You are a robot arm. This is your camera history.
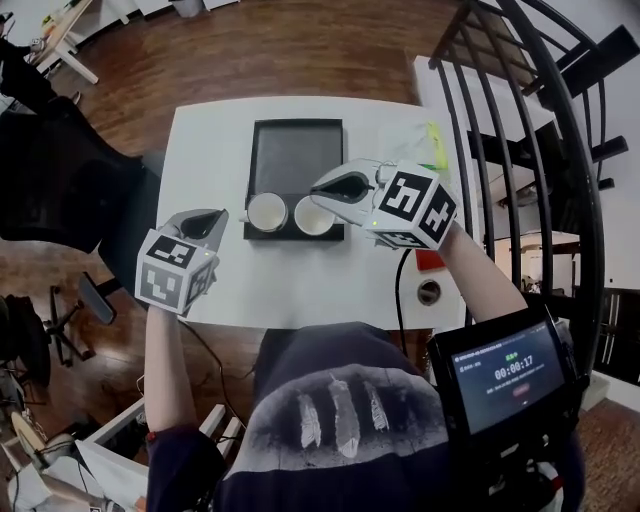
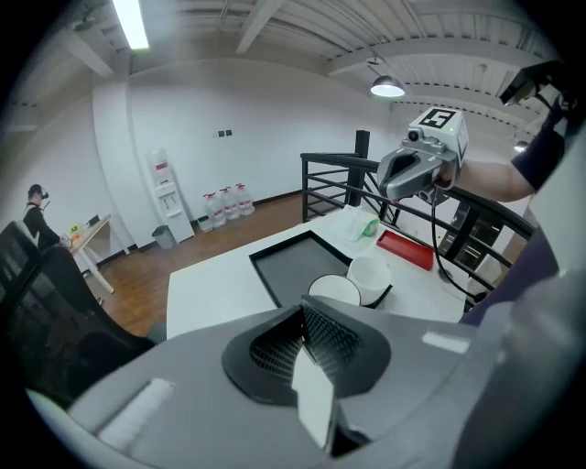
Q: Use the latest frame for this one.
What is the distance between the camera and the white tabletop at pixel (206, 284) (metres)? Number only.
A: 0.329
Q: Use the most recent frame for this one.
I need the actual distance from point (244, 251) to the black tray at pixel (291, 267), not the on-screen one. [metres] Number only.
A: 0.175
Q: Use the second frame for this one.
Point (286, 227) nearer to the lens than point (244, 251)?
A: No.
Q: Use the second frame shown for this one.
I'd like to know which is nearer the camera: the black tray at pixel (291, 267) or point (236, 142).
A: black tray at pixel (291, 267)
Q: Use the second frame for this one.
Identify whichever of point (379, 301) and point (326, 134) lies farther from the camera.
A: point (326, 134)
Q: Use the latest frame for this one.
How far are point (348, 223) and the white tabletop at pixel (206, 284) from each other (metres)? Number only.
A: 0.511
